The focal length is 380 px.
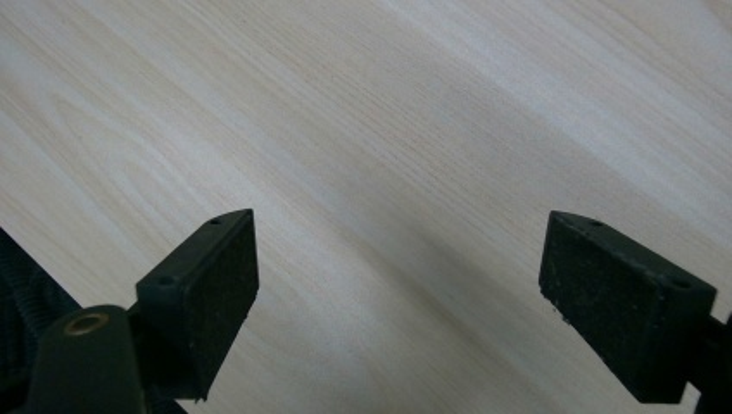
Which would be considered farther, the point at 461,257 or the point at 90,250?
the point at 90,250

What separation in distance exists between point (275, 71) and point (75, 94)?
0.10m

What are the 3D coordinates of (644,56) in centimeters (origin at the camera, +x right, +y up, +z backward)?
(10.6, 5.8, -14.1)

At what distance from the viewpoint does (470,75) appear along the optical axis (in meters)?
0.15

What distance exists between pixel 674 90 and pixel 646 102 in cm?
1.0

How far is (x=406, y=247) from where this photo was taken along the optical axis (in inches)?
6.07

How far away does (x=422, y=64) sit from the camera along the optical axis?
154 millimetres

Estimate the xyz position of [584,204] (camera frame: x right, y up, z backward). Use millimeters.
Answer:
(85, 1, -144)

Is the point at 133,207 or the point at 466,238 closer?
the point at 466,238

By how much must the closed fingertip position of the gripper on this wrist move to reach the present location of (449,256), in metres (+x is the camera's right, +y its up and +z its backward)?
(0.025, -0.011, -0.039)

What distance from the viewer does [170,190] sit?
6.70 inches

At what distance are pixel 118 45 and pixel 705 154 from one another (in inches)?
9.91

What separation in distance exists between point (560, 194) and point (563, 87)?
0.04m

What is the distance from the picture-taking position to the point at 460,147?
0.15 meters

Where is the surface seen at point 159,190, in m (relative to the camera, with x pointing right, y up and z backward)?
(-0.094, 0.008, -0.171)

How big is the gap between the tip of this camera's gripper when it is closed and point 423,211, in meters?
0.04

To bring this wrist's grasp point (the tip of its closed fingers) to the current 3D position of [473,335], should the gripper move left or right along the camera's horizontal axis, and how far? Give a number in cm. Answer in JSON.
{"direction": "right", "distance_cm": 3.5}

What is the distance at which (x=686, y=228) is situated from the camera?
13.9 cm

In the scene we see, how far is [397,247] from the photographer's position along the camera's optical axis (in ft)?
0.51

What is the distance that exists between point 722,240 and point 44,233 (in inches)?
11.39

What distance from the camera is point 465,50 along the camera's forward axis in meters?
0.15

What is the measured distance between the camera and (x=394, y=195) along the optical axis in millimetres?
155

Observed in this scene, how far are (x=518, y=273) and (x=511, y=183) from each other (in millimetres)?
36

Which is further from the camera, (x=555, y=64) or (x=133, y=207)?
(x=133, y=207)

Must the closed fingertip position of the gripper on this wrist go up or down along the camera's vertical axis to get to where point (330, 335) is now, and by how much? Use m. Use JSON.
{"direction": "down", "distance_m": 0.046}
